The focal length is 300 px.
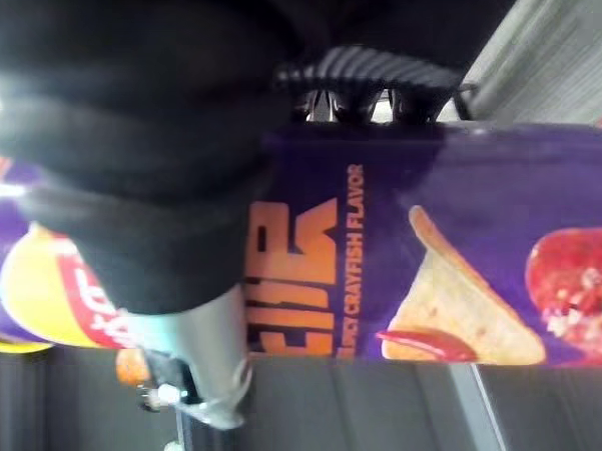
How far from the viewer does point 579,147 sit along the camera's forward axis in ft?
0.265

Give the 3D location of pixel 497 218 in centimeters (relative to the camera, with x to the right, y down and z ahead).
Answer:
(5.0, -0.2, 7.9)

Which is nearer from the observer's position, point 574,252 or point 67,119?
point 67,119

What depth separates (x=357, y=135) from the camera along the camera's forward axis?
0.279ft

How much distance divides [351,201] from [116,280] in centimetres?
5.6

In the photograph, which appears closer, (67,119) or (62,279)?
(67,119)

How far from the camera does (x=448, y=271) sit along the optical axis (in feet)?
0.266

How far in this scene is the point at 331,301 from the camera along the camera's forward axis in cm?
8.1

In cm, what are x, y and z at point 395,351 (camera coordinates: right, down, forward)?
(2.7, 3.6, 8.7)

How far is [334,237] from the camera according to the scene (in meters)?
0.080

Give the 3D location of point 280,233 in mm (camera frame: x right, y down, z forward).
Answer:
(-5, 2, 81)

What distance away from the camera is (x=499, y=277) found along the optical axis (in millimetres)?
80

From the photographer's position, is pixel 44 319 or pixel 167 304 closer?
pixel 167 304

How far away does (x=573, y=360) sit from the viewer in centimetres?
8.5

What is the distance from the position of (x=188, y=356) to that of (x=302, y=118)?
0.296ft

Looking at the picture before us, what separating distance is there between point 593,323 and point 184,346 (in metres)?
0.105

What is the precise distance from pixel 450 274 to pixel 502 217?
1.9cm

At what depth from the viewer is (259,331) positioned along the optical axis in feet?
0.278

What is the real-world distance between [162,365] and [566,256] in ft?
0.341

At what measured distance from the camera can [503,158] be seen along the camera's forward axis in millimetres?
80

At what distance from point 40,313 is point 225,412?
0.204ft
